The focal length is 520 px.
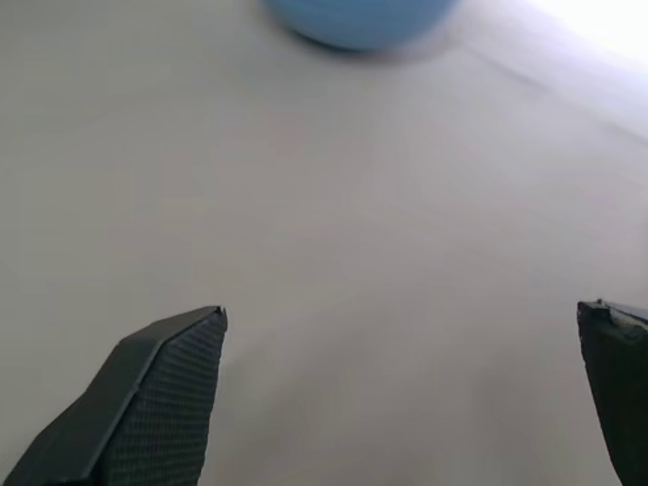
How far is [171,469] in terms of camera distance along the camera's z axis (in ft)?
0.243

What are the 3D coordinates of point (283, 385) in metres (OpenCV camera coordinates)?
(-0.009, 0.033, 0.121)

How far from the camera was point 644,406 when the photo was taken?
7.2 cm

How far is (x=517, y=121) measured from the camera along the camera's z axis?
257mm

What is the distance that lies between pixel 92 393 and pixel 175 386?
0.012 m

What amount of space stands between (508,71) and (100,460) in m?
0.294

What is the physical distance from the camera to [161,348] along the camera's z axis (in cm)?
7.6

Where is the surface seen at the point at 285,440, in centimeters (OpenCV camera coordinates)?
(-0.8, 4.1, 10.7)

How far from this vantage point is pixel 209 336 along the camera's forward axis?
0.094 meters

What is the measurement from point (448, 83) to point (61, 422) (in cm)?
25.0

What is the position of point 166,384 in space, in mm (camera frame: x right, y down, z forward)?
(-22, 20, 74)

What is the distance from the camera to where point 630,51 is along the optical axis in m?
0.345

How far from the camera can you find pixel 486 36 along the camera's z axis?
31.8 centimetres

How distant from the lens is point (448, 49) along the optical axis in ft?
0.971

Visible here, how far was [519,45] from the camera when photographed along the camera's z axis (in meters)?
0.318
